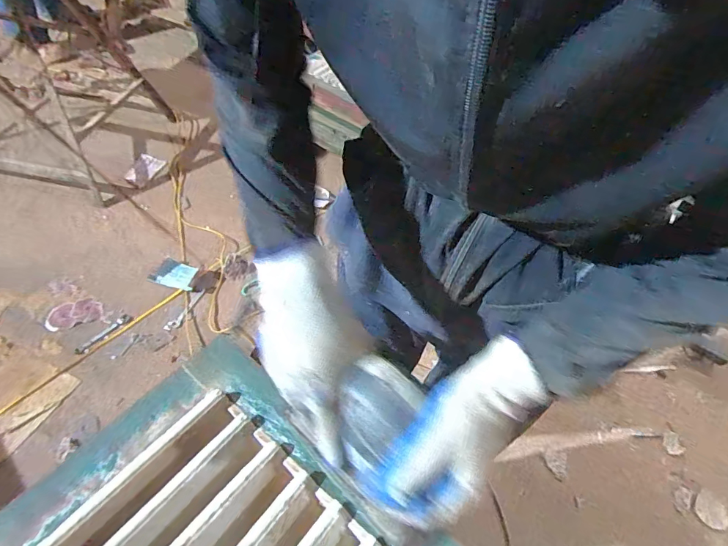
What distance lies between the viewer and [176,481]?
406mm

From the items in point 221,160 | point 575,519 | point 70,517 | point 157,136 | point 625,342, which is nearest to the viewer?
point 625,342

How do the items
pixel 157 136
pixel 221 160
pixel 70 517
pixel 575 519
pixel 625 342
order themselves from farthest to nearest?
pixel 157 136 > pixel 221 160 > pixel 575 519 > pixel 70 517 > pixel 625 342

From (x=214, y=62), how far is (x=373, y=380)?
0.273 m

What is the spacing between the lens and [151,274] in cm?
149.4

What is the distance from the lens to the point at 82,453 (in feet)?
1.379

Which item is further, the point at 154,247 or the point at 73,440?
the point at 154,247

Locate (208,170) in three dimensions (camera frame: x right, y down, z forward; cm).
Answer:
(-64.9, -43.1, 181.3)

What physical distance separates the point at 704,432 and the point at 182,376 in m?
1.525

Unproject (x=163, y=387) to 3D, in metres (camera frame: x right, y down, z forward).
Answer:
(-0.216, 0.123, 0.469)

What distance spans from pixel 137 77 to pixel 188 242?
759 millimetres

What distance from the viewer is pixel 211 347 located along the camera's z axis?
0.512 meters

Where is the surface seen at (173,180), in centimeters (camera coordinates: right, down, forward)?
(-79.0, -38.4, 180.1)

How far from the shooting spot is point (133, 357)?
4.308 ft

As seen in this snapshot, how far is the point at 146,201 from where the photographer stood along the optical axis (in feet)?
5.633

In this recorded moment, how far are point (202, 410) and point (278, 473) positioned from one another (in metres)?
0.101

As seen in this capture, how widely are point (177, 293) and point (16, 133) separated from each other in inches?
53.74

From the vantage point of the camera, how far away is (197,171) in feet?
5.972

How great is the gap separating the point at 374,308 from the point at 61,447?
1076mm

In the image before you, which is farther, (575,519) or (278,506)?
(575,519)

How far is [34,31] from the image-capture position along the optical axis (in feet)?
7.121

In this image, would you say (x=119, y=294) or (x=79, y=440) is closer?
(x=79, y=440)

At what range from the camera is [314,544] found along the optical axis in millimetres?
384
